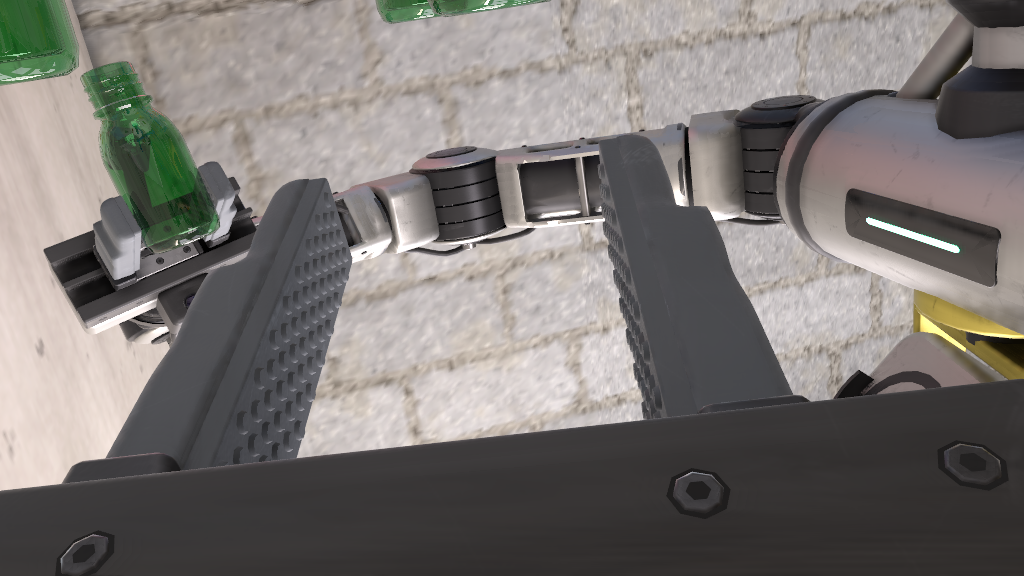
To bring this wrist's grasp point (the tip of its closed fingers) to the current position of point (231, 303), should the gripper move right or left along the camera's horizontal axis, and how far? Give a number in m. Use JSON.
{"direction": "left", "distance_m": 0.034}

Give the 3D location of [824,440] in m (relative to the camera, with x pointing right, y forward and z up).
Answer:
(0.025, 0.062, -0.012)

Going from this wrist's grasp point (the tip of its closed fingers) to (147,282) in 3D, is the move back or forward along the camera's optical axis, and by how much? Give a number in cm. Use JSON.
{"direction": "forward", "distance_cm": 28.0}

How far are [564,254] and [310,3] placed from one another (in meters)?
0.849

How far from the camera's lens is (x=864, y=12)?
1.975 m

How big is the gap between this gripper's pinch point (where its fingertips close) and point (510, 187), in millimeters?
552

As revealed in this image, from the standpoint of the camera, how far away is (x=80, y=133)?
1.424 m

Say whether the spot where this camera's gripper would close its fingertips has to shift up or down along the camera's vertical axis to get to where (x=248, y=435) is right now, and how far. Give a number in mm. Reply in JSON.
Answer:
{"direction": "down", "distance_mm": 36}

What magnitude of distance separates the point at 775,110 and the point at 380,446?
5.296 ft

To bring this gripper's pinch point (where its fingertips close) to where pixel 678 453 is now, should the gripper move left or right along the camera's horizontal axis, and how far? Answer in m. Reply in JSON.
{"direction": "right", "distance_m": 0.022}

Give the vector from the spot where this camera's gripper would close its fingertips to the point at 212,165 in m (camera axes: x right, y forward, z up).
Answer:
(-0.140, 0.226, 0.044)

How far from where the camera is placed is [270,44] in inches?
65.33

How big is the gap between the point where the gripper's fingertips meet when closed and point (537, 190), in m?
0.547

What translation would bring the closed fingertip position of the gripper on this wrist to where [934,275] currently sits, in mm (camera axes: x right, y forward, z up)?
(255, 292, -10)

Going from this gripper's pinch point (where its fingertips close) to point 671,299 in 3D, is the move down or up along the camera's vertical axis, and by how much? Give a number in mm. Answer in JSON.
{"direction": "down", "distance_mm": 19}

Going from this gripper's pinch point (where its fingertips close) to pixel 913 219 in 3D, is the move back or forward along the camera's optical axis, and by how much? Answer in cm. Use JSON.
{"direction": "forward", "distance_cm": 29.1}

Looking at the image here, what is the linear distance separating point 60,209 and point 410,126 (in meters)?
0.779

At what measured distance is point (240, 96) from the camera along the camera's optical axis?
1.677 metres

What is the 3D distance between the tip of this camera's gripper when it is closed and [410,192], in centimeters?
53.0

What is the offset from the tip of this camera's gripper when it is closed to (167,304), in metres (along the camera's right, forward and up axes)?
(-0.190, 0.286, -0.027)
